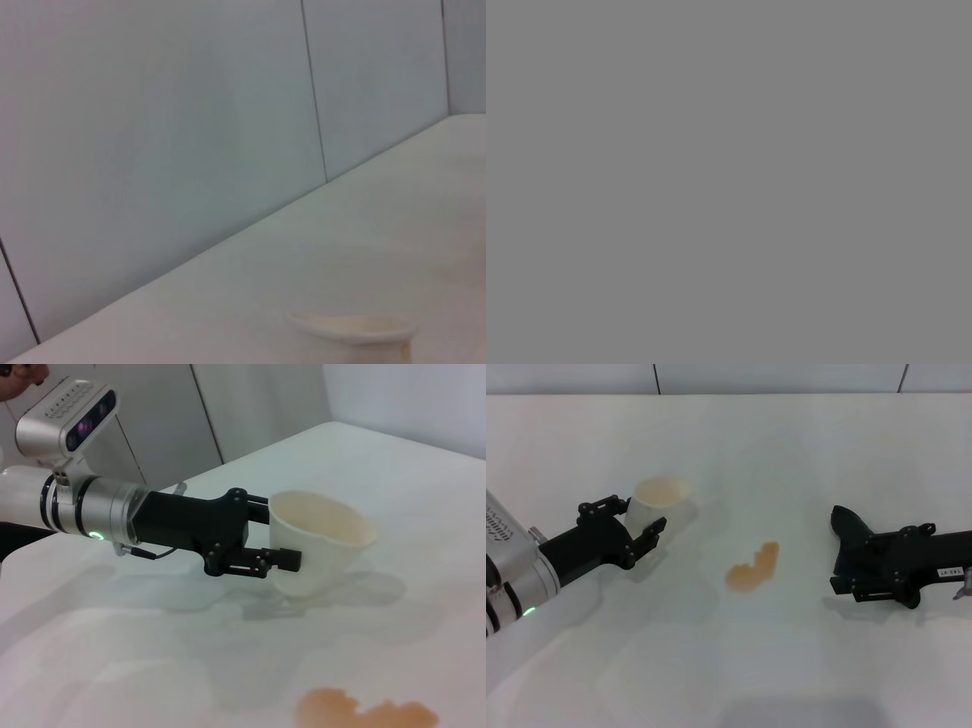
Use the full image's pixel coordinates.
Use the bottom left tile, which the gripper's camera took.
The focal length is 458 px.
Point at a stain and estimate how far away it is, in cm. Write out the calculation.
Position in the image: (365, 716)
Edge pixels: (297, 708), (429, 708)
Size in pixels = 429 - 297 = 132 px
Real size ≈ 8.8 cm
Depth = focal length × real size / size in pixels = 458 × 8.8 / 132 = 30.5 cm
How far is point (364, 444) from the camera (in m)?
0.714
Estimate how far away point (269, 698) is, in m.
0.345
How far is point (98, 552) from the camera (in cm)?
62.4
